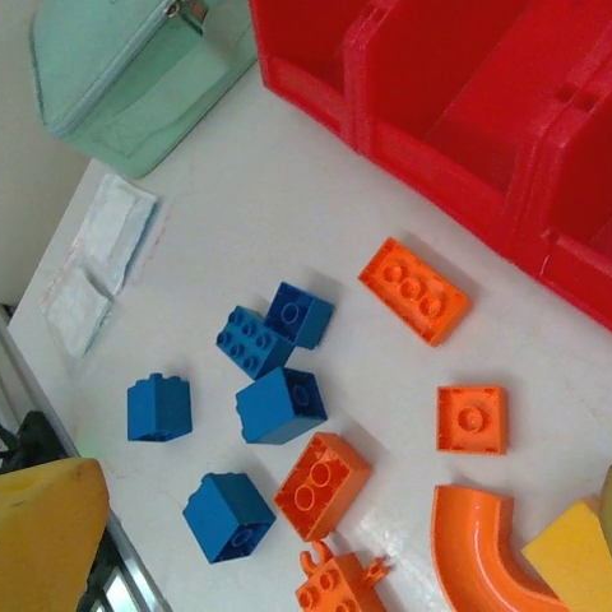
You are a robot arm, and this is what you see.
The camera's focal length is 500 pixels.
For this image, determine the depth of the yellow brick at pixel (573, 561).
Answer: 7.2 in, roughly.
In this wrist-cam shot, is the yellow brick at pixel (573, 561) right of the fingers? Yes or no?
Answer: Yes
